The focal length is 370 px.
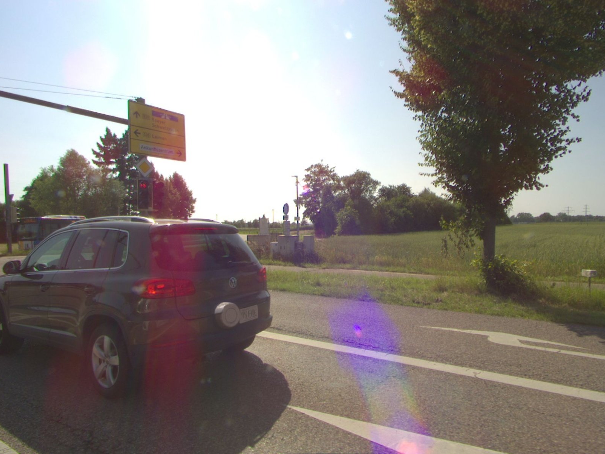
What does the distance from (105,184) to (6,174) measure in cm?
1980

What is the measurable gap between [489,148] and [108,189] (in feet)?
165

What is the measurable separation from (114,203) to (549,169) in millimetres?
51732

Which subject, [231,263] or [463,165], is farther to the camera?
[463,165]

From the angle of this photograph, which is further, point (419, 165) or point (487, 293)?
point (419, 165)

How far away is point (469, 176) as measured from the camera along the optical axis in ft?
30.2

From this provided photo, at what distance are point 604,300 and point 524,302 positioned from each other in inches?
65.9

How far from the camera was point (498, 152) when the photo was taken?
8668mm

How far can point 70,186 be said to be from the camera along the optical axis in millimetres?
46570

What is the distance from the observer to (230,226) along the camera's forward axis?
4.42 meters

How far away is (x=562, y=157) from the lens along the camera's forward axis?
812 centimetres

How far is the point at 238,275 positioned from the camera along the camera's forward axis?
387 centimetres

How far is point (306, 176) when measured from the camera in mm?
71076

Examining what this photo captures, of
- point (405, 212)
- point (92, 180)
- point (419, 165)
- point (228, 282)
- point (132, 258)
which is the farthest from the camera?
point (405, 212)

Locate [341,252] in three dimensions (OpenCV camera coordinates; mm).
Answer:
(1989, 1242, 18590)

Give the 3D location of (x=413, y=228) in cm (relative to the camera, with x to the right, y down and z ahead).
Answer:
(1776, 29, 5840)

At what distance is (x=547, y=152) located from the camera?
851cm

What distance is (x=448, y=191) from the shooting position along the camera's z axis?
30.9ft

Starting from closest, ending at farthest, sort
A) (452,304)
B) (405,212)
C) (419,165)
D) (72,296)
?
(72,296)
(452,304)
(419,165)
(405,212)

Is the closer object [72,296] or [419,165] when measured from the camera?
[72,296]

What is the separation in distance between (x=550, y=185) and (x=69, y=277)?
31.7ft

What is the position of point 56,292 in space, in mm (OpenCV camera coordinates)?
(-2616, 676, 4130)

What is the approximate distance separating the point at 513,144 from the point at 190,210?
76.0m
